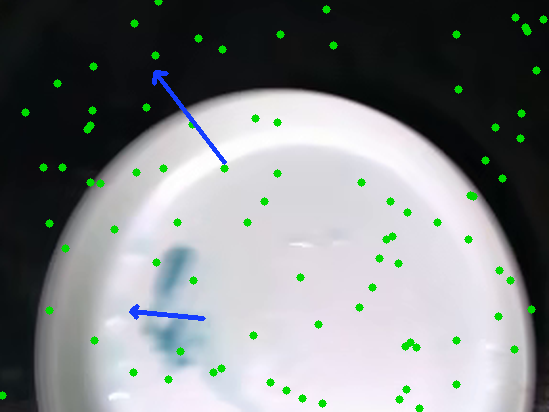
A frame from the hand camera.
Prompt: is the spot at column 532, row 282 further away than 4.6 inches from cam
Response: Yes

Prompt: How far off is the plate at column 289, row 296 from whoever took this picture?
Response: 9.1 inches

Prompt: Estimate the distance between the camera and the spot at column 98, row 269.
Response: 10.5 inches

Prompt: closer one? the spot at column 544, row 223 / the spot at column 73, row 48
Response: The spot at column 544, row 223

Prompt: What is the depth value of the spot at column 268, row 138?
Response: 9.7 inches

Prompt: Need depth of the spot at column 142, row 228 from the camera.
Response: 10.4 inches

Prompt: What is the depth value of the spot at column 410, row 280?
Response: 8.3 inches

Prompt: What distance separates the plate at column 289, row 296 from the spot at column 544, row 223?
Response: 3.8 inches

